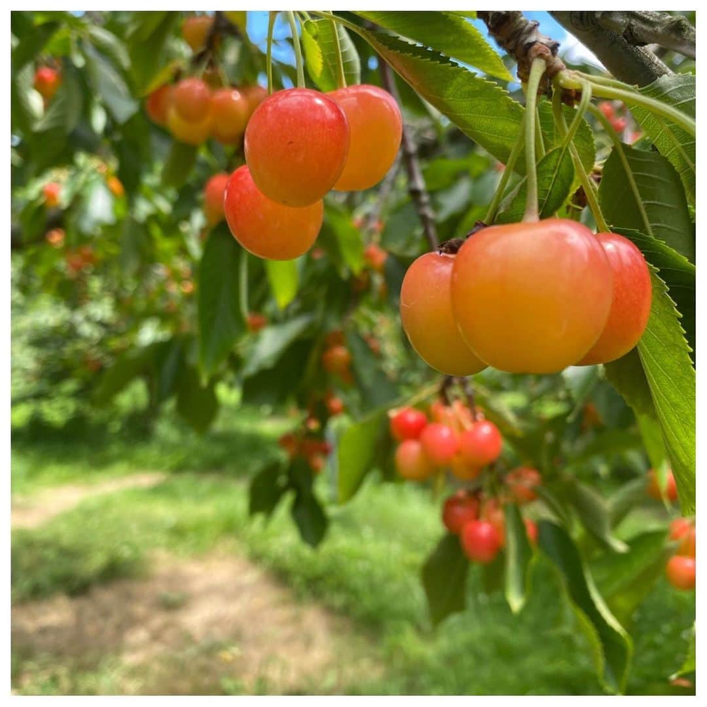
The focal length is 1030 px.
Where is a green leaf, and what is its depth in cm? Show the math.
Location: (589, 608)
Opposite edges: (546, 520), (624, 688)
Size in pixels = √((624 − 546)² + (688 − 520)²) = 185 px
Real size ≈ 6.2 cm
Distance = focal length × real size ÷ size in pixels = 1030 × 6.2 ÷ 185 = 34.5 cm
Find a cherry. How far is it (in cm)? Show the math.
Location: (531, 294)
Opposite edges: (456, 320), (610, 268)
Size in pixels = √((610 − 456)² + (320 − 268)²) = 163 px
Real size ≈ 2.6 cm
Distance = focal length × real size ÷ size in pixels = 1030 × 2.6 ÷ 163 = 16.4 cm
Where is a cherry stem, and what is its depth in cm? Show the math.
Location: (531, 140)
Opposite edges: (529, 220), (533, 59)
Size in pixels = √((533 − 529)² + (220 − 59)²) = 161 px
Real size ≈ 2.7 cm
Distance = focal length × real size ÷ size in pixels = 1030 × 2.7 ÷ 161 = 17.3 cm
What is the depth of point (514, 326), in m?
0.167
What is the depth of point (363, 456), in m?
0.411
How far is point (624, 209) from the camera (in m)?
0.211
